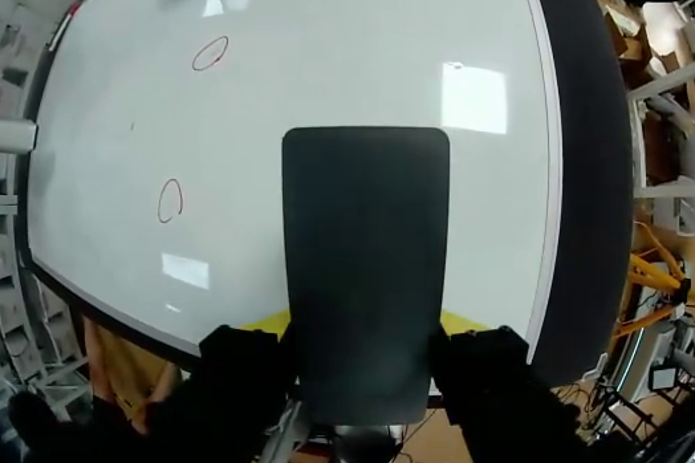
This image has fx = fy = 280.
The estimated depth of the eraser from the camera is 8 cm.
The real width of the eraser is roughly 5 cm.
